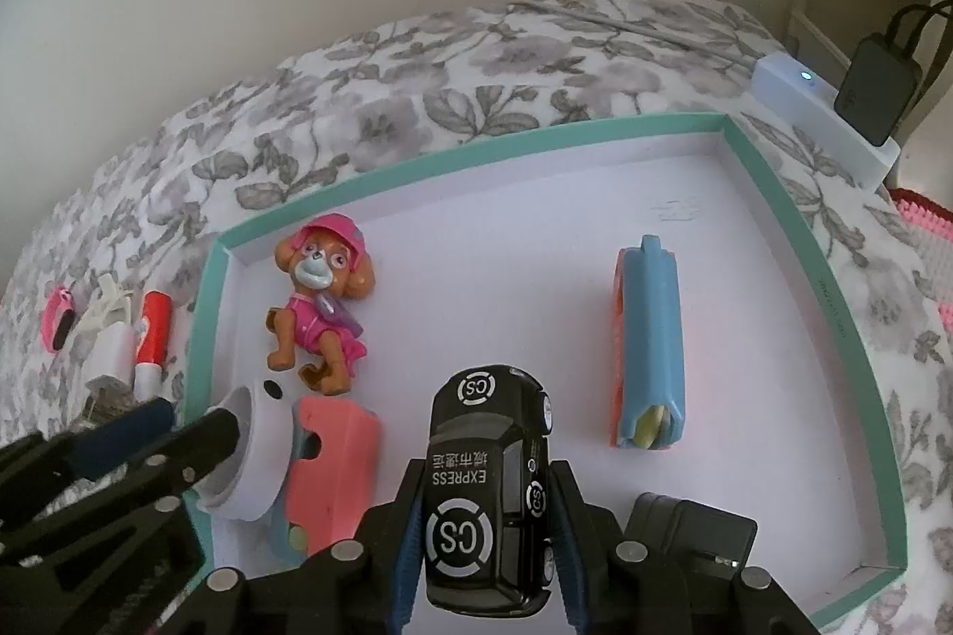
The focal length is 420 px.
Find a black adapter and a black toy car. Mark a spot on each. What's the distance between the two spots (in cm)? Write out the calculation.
Black adapter: pixel (695, 535), depth ~ 9.2 cm
Black toy car: pixel (489, 487), depth ~ 9.5 cm
Offset in the image plane ~ 5.5 cm
Depth offset = 9.5 - 9.2 = 0.3 cm
Distance = sqrt(offset in the image plane**2 + depth offset**2) = sqrt(5.5**2 + 0.3**2) = 5.5 cm
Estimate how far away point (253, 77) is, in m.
0.34
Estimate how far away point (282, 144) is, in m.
0.25
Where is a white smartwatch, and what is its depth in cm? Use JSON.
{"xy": [256, 453], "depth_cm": 13.7}
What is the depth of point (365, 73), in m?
0.28
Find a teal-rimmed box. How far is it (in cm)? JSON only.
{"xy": [782, 202], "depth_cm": 14.9}
